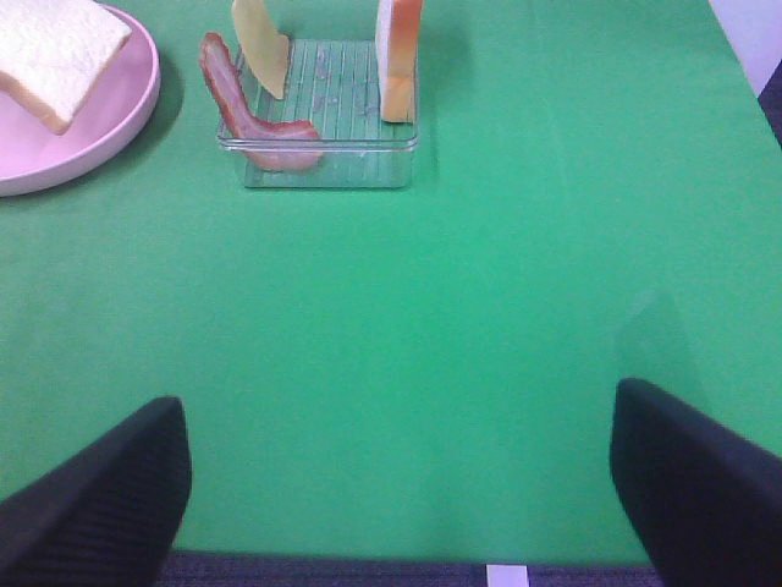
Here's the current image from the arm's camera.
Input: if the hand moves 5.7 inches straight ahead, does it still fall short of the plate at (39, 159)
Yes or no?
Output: Yes
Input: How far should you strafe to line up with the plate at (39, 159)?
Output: Estimate: 24.6 centimeters to the left.
